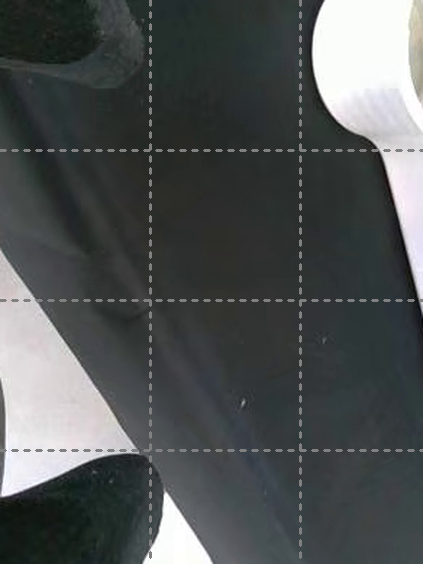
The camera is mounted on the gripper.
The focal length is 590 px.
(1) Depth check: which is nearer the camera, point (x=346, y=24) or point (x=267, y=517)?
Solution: point (x=346, y=24)
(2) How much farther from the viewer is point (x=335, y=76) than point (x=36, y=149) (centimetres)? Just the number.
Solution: 3.2
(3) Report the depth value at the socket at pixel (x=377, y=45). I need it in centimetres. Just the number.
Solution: 20.0
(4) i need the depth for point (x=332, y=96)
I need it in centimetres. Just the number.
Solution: 22.6
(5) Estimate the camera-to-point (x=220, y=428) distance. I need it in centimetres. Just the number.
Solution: 25.4
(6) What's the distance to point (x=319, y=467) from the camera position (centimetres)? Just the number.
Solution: 28.8
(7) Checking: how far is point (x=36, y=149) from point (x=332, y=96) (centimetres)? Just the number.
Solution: 11.5
